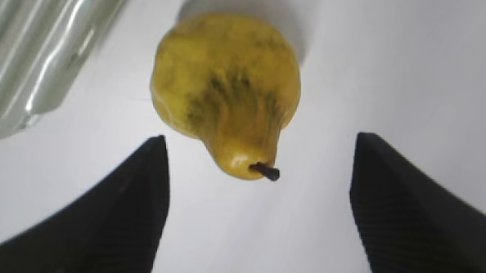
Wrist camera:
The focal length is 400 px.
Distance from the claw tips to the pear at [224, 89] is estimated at 2.3 inches.
